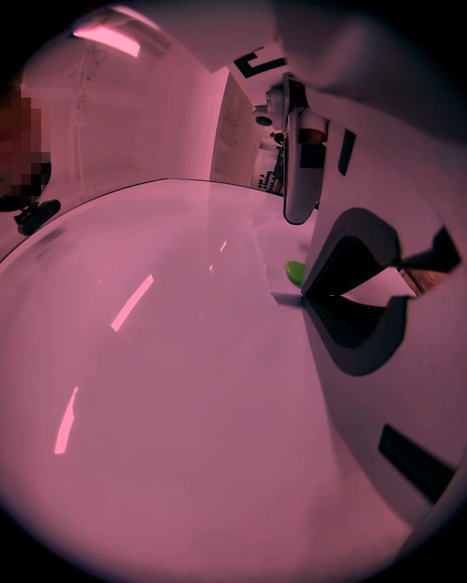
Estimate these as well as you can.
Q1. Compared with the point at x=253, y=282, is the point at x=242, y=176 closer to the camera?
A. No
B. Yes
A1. A.

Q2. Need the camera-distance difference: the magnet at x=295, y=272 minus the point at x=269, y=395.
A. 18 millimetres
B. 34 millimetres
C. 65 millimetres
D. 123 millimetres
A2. C.

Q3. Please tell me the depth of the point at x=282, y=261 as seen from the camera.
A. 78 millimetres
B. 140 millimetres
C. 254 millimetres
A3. B.

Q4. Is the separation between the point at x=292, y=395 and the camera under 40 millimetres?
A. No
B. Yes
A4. A.

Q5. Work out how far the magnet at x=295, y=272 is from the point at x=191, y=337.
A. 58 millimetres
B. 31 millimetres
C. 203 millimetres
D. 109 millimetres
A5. D.

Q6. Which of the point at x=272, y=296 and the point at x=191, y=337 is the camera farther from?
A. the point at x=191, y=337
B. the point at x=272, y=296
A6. B.

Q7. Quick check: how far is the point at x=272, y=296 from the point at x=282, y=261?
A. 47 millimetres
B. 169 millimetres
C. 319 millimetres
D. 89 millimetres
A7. A.

